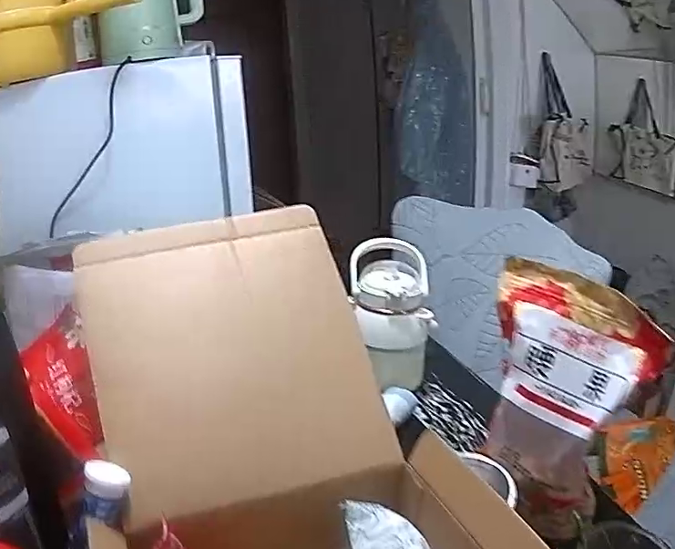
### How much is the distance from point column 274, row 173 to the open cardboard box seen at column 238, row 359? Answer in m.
around 3.687 meters

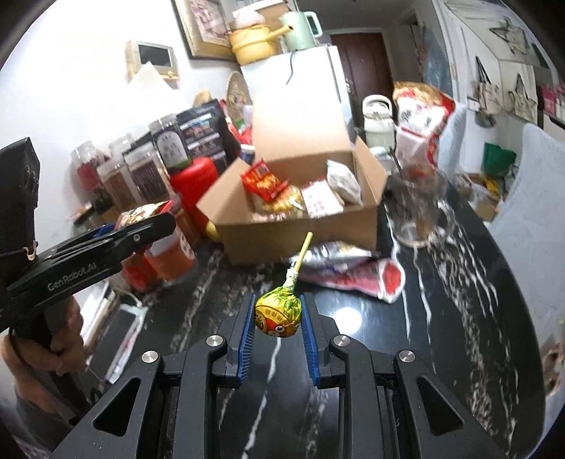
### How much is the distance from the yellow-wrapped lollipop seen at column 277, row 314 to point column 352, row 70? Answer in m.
around 4.089 meters

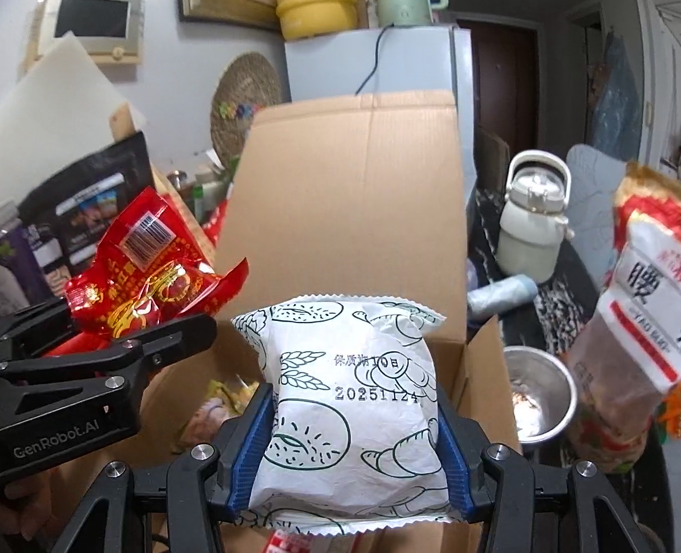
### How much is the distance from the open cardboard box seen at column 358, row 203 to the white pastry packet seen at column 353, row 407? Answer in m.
around 0.213 meters

